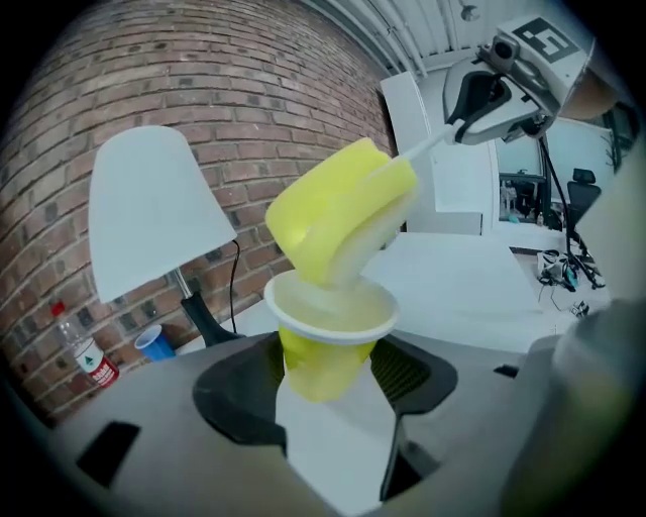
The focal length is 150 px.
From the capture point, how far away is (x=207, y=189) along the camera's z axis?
17.4 cm

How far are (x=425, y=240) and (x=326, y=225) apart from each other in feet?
2.11

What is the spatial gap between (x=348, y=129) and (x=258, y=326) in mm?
905

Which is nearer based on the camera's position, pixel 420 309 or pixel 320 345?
pixel 320 345

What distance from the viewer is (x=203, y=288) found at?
0.989 feet

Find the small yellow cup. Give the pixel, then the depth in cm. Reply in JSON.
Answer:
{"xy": [325, 356], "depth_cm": 6.3}

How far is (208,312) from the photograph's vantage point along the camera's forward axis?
0.21 m

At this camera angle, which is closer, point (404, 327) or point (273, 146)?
point (404, 327)

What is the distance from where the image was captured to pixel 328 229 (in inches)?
2.47

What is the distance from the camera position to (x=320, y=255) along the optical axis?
0.06 m

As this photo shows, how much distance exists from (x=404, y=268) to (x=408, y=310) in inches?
6.90

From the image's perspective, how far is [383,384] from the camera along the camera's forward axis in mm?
69

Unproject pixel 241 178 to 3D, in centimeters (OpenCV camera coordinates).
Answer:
(-21.3, -20.3, 34.2)

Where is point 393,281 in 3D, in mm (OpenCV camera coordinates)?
(171, 62, 360)

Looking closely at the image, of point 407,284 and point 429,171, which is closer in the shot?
point 407,284

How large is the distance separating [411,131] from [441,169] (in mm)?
378

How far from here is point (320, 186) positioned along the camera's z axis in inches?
2.57

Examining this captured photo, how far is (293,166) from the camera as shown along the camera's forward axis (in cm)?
45.0
